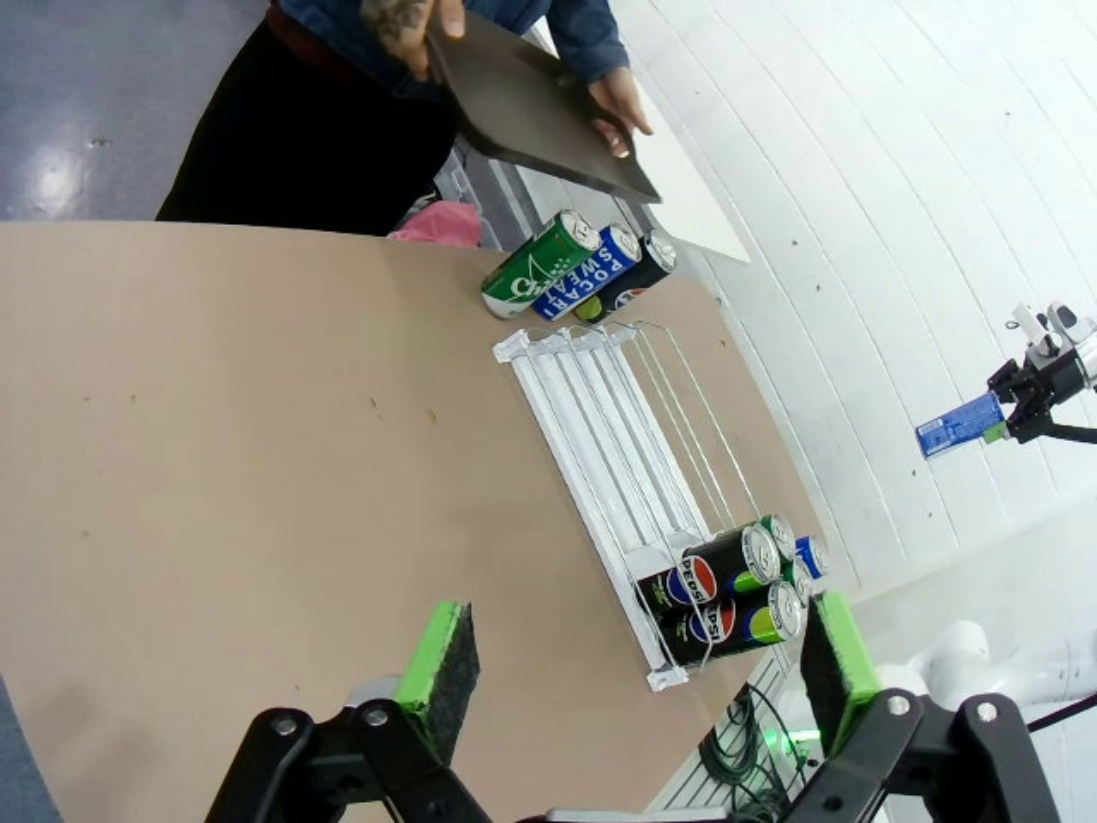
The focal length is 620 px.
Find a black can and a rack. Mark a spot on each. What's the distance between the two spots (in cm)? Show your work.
Black can: at (657, 264), depth ~ 68.9 cm
Rack: at (635, 436), depth ~ 72.6 cm
Offset in the image plane ~ 19.8 cm
Depth offset = 72.6 - 68.9 = 3.7 cm
Total distance = sqrt(offset in the image plane**2 + depth offset**2) = sqrt(19.8**2 + 3.7**2) = 20.1 cm
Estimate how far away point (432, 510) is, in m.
0.474
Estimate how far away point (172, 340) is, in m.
0.368
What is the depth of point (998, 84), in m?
1.330
